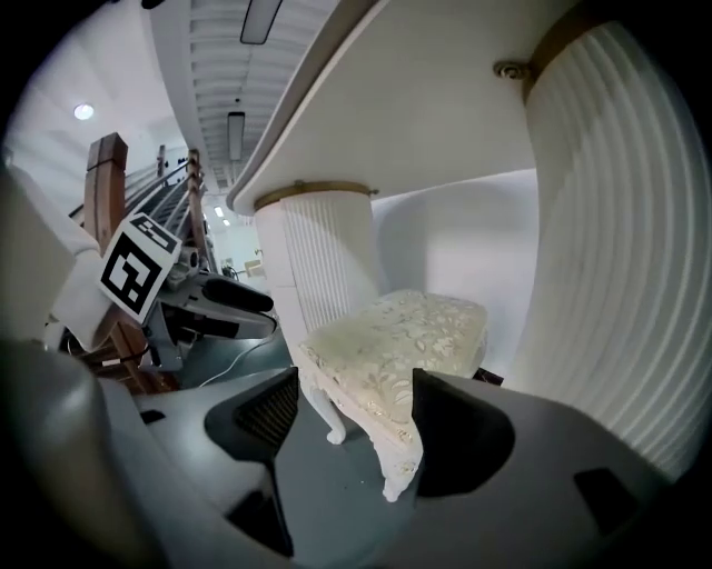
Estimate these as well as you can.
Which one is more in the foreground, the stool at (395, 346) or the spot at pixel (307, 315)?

The stool at (395, 346)

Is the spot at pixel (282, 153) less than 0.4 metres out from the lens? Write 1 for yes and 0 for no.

1

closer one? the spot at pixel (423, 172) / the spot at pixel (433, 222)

The spot at pixel (423, 172)

